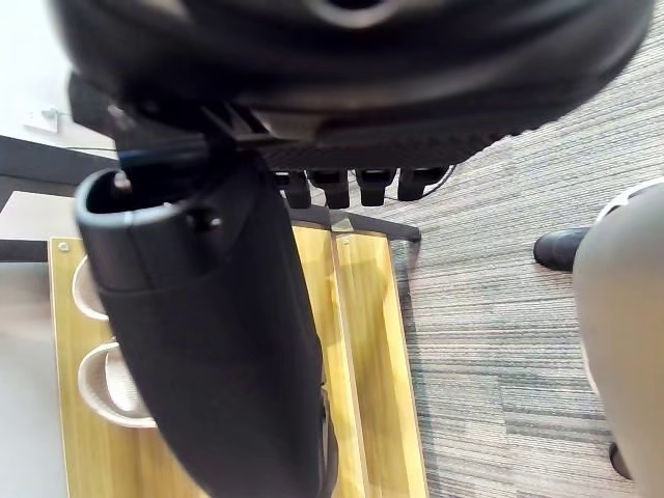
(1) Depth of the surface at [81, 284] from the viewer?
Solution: 261 millimeters
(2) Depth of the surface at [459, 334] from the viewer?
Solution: 593 millimeters
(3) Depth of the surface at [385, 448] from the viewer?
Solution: 555 millimeters
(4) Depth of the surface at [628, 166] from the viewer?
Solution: 456 millimeters
